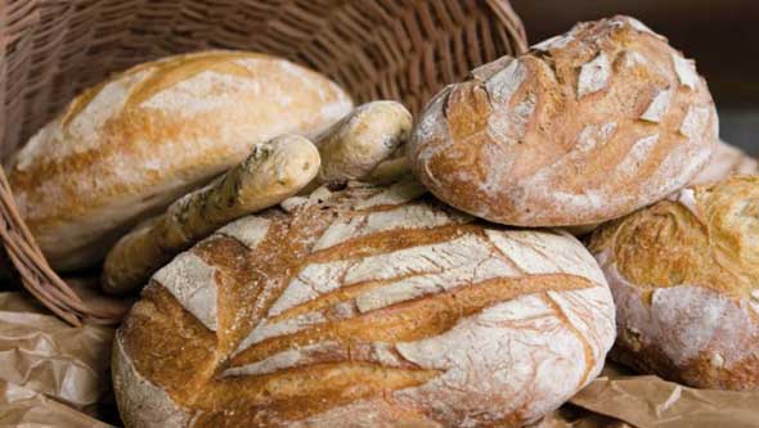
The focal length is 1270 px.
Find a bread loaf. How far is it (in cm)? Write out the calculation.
Location: (364, 320)
Edges: (117, 336), (611, 305)
Span in the image = sqrt((611 - 117)**2 + (336 - 305)**2) = 495 px
Physical span ~ 28.2 cm
Depth = focal length * physical span / span in the image = 1270 * 28.2 / 495 = 72.4 cm
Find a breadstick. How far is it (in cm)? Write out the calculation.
Location: (212, 210)
Edges: (102, 282), (313, 145)
Span in the image = sqrt((313 - 102)**2 + (282 - 145)**2) = 252 px
Physical span ~ 15.7 cm
Depth = focal length * physical span / span in the image = 1270 * 15.7 / 252 = 79.1 cm
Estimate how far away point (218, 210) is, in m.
0.788
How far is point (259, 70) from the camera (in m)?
0.907
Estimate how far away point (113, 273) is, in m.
0.890
